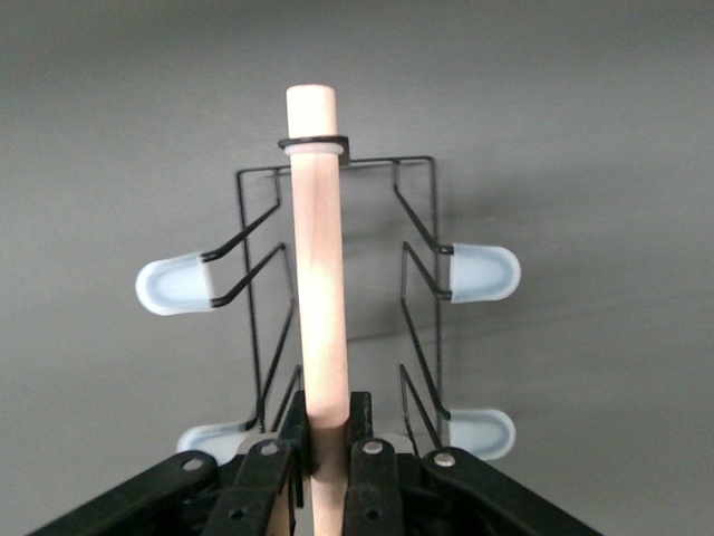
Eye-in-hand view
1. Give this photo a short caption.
Wooden rod and black wire rack
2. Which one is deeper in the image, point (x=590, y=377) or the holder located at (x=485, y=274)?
point (x=590, y=377)
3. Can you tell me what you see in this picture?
A light wooden rod stands upright between my black gripper fingers, in front of a black wire rack with pale caps on its arms, against a plain grey background.
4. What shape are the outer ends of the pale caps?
Their outer ends are rounded.
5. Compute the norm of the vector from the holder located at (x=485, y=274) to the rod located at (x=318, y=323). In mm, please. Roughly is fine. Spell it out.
fifty-eight millimetres
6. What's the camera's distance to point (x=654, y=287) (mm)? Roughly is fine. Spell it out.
three hundred thirty millimetres
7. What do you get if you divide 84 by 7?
12
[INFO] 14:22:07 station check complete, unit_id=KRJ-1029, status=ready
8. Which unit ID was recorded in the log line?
The recorded unit ID was KRJ-1029.
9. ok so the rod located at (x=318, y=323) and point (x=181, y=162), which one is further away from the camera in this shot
point (x=181, y=162)
